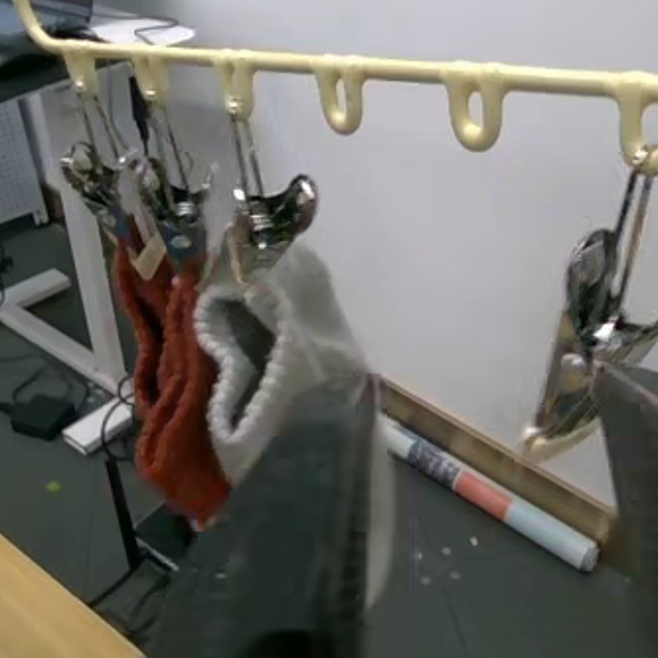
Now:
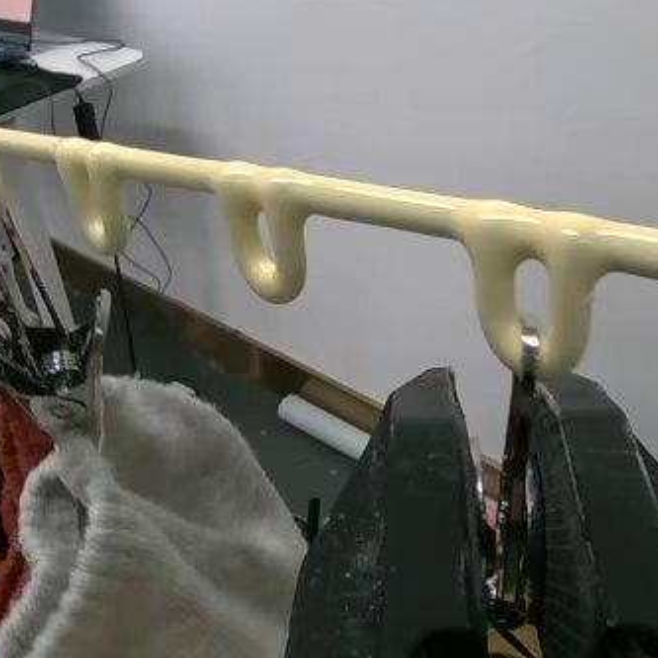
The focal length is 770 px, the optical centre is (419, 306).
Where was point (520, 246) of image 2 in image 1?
moved
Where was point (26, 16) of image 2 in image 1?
out of view
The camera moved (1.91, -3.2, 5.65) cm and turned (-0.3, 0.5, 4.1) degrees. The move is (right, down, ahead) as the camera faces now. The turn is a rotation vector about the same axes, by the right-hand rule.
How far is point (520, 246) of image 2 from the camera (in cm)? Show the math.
Match in image 1: it moved, so can't triangulate
Estimated depth: about 8.6 cm
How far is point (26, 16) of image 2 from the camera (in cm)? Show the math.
Match in image 1: out of view, so can't triangulate
Estimated depth: about 106.8 cm
